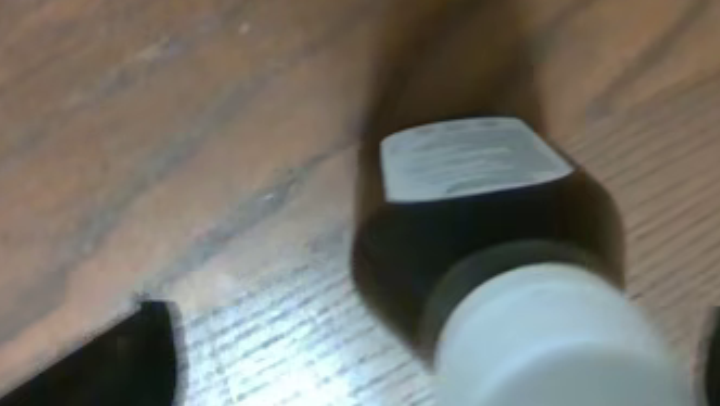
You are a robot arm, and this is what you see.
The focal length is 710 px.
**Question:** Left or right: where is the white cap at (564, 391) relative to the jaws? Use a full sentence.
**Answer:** Relative to my fingers, the white cap at (564, 391) is on my right.

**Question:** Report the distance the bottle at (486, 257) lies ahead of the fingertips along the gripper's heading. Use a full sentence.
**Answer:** Ignoring sideways offset, the bottle at (486, 257) is ahead of the fingertips along the approach axis by 0.8 centimetres.

